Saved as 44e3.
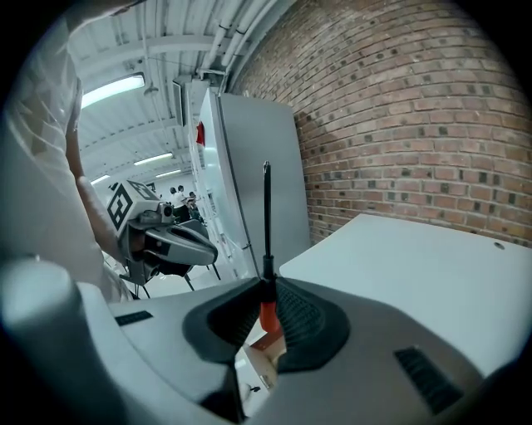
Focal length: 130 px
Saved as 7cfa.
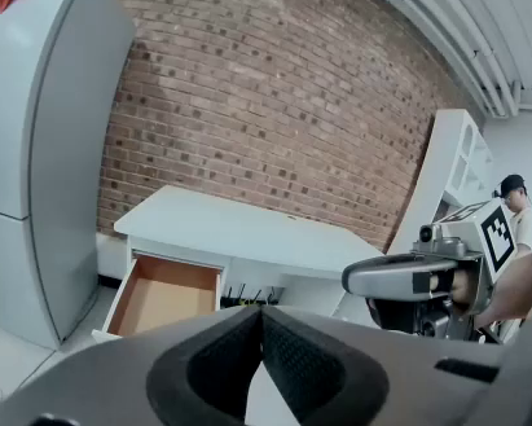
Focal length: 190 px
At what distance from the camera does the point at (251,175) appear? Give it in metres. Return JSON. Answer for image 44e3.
{"result_m": 0.622}

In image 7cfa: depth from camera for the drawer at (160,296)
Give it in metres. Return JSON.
{"result_m": 0.589}

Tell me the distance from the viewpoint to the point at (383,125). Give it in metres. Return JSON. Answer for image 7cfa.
{"result_m": 1.221}

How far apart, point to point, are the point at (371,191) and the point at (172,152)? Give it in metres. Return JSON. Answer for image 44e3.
{"result_m": 4.558}

